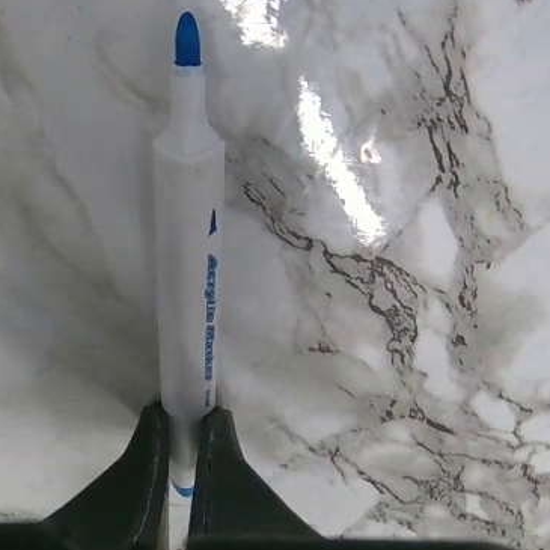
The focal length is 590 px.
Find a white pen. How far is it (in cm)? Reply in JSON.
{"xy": [187, 151], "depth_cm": 9.8}
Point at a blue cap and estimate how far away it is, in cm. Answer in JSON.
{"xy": [187, 30], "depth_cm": 9.3}
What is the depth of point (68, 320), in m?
0.128
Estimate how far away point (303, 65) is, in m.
0.101
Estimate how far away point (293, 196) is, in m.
0.116
